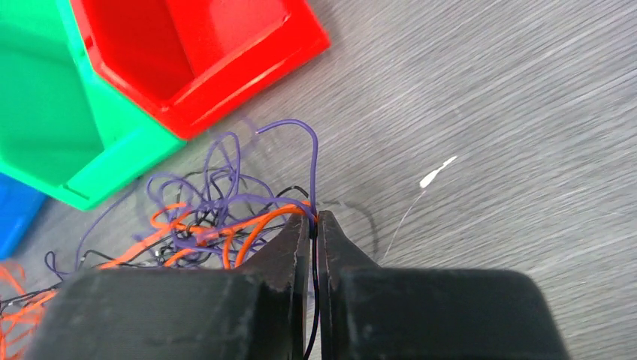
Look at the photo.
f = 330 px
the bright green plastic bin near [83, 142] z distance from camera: 28.1 centimeters.
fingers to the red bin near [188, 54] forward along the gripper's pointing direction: 15.9 centimeters.
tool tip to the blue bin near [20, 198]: 30.1 centimeters.
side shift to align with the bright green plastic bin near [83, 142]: Left: 20.5 centimeters.
